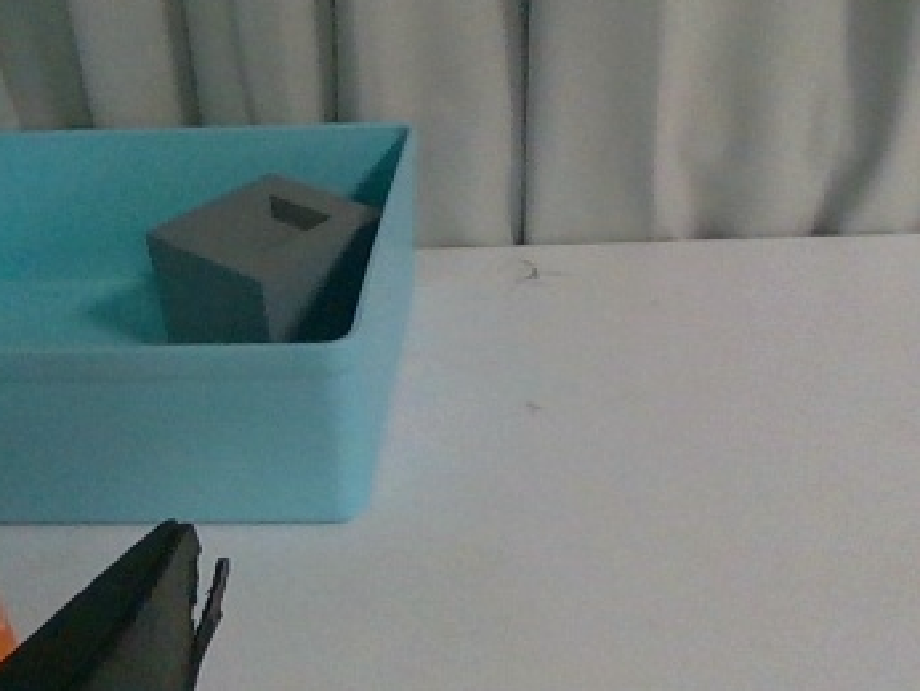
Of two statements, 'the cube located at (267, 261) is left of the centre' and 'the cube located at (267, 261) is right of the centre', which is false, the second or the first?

the second

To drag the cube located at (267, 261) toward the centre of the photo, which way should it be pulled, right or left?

right

